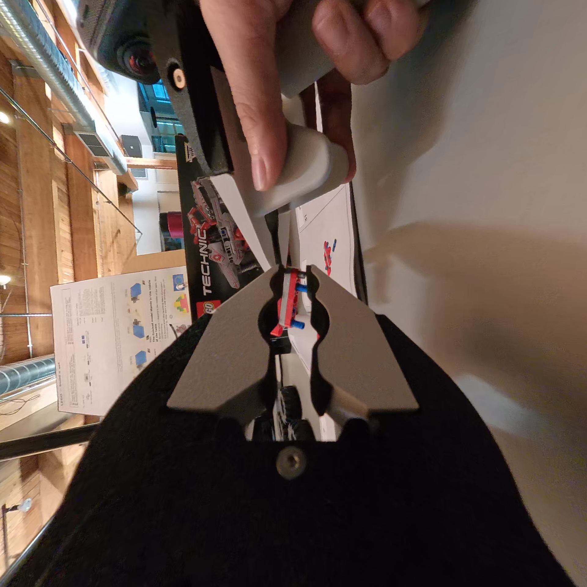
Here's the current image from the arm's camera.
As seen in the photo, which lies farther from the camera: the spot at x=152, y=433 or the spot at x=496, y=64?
The spot at x=496, y=64 is more distant.
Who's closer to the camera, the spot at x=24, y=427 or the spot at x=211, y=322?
That's the spot at x=211, y=322.
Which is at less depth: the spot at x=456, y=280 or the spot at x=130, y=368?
the spot at x=456, y=280
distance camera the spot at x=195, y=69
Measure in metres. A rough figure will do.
Roughly 0.10 m.
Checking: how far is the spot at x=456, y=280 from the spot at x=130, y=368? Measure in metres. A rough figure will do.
I'd say 0.57 m.
